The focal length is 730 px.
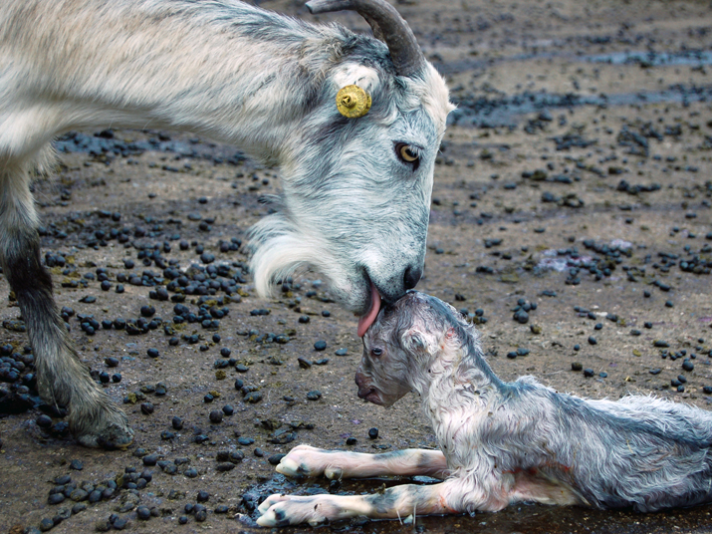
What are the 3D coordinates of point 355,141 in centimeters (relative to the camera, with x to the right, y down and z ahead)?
(-1, -69, 402)

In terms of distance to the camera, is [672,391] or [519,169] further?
[519,169]

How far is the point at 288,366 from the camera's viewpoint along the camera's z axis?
5.20 m

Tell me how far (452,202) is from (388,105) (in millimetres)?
4978

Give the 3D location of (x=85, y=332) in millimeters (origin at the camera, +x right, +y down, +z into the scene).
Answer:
(-1962, 473, 5332)

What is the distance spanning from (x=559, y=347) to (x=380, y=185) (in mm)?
2428

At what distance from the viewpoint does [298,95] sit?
156 inches

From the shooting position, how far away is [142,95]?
384 centimetres

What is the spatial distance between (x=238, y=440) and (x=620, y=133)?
31.0 feet

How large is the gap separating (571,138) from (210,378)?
26.6 feet

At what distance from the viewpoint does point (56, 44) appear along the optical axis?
3.75 meters

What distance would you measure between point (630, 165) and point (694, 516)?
7531mm

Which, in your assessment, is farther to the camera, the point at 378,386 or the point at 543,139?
the point at 543,139

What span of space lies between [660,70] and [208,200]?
11768 millimetres

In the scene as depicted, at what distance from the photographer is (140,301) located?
5921mm

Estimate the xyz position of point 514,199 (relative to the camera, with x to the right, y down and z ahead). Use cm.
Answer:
(197, -84, 903)

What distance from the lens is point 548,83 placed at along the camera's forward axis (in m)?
14.4

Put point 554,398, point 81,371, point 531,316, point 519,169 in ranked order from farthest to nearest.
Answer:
point 519,169 > point 531,316 > point 81,371 > point 554,398

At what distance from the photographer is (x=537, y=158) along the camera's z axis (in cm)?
1046

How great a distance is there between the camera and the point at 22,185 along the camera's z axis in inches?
181

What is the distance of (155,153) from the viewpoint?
30.9 ft

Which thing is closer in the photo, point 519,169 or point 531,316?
point 531,316

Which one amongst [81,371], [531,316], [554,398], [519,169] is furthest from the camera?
[519,169]
